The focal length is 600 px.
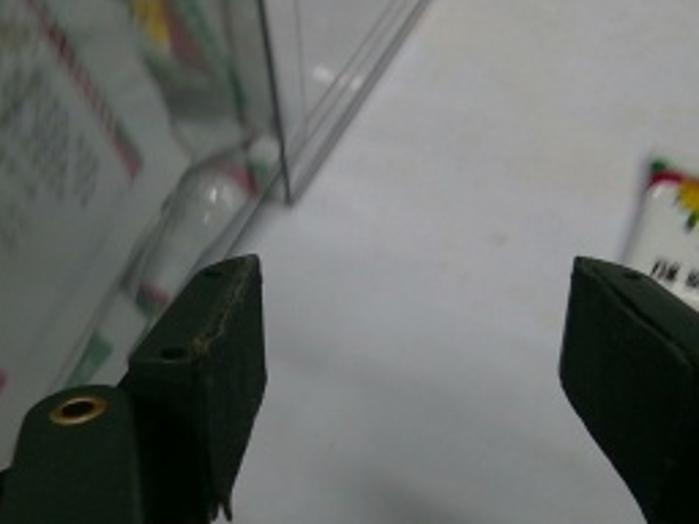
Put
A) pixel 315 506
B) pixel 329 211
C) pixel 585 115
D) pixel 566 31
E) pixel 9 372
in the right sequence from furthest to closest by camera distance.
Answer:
pixel 566 31
pixel 585 115
pixel 329 211
pixel 315 506
pixel 9 372

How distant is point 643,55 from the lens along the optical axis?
241mm

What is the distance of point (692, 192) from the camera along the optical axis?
0.190 meters

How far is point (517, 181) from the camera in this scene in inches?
7.71

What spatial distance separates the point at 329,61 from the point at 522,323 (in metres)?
0.132

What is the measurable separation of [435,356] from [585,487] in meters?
0.047

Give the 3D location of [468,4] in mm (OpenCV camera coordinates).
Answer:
(54, -116, 269)

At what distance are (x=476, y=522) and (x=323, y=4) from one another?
0.222 meters

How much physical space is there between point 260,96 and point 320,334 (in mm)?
66

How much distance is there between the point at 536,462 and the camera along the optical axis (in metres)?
0.137

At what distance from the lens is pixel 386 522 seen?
5.08 inches

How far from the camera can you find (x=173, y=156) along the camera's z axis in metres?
0.133

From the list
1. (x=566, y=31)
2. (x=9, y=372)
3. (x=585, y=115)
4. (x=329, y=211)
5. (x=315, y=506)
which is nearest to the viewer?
(x=9, y=372)

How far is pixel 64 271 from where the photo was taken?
0.107m

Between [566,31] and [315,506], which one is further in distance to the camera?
[566,31]

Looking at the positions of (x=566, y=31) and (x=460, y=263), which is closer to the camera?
(x=460, y=263)

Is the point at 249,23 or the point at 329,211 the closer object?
the point at 249,23

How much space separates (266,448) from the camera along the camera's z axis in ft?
0.460

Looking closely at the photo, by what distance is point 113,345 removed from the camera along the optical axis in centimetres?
12.8

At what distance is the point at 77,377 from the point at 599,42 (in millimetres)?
235

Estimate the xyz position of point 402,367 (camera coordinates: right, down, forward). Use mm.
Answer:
(14, 27, 153)

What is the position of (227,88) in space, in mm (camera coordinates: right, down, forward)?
(-31, -45, 155)

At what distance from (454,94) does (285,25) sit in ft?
0.268
